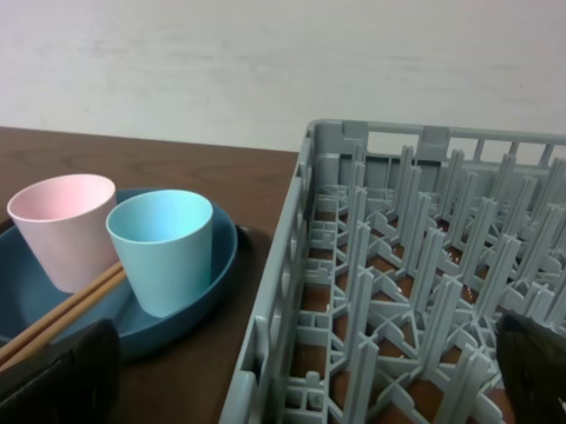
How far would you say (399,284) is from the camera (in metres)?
0.342

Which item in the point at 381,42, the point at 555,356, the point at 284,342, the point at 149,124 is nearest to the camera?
the point at 555,356

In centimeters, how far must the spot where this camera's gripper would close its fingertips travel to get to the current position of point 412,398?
18.3

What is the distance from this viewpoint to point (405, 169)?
1.447 ft

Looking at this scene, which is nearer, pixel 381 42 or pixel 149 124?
pixel 381 42

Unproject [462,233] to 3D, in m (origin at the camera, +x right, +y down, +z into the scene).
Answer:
(0.196, 0.024, 0.406)

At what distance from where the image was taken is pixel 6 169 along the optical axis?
0.557m

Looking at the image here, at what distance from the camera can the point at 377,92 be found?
1.787 feet

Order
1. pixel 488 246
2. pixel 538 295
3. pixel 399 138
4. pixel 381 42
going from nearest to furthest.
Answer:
1. pixel 538 295
2. pixel 488 246
3. pixel 399 138
4. pixel 381 42

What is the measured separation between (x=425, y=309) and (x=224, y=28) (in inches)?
18.02

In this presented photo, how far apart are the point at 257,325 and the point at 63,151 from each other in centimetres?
55.5

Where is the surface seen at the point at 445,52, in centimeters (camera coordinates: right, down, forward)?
(21.8, -21.5, 50.1)

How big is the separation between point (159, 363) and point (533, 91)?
21.90 inches

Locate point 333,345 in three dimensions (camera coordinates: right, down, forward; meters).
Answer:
(0.037, 0.099, 0.283)

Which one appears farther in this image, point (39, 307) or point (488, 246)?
point (488, 246)

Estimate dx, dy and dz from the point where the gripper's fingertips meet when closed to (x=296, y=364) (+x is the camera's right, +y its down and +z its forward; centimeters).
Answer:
(0.6, 7.5, 18.0)

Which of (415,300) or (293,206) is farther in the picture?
(415,300)

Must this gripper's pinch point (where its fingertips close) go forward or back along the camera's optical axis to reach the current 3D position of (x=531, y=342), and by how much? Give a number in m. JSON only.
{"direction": "back", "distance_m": 0.018}

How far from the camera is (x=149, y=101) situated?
622mm

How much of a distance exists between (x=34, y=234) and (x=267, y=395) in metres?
0.212

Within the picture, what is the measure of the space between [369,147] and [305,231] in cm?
17.9

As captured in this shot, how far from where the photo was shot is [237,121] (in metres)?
0.609

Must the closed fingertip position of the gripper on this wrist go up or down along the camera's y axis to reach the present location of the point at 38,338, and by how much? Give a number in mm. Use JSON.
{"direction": "down", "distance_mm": 41}

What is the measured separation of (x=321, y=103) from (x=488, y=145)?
23.9cm

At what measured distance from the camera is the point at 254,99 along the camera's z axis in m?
0.586

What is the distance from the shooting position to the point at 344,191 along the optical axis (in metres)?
0.464

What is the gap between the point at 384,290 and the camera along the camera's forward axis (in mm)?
328
